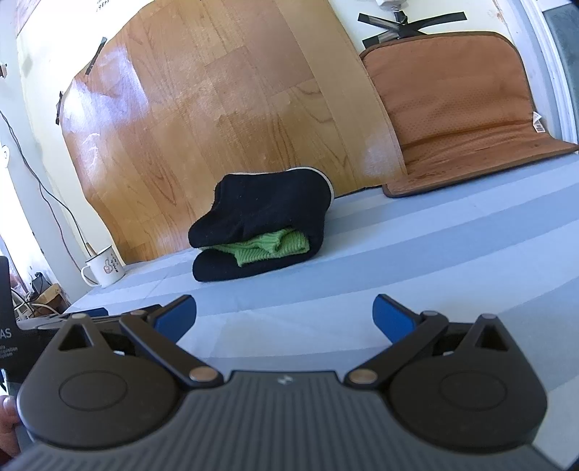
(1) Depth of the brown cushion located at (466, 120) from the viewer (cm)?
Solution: 36.7
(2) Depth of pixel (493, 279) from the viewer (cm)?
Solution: 14.5
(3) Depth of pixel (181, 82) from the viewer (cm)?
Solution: 46.0
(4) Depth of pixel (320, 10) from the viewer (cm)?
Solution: 35.9
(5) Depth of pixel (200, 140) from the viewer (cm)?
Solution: 51.3
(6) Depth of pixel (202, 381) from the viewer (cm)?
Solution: 5.4
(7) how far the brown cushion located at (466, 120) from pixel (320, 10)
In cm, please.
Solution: 33.0
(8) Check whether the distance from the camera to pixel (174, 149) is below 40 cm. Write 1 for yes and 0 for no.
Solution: 0
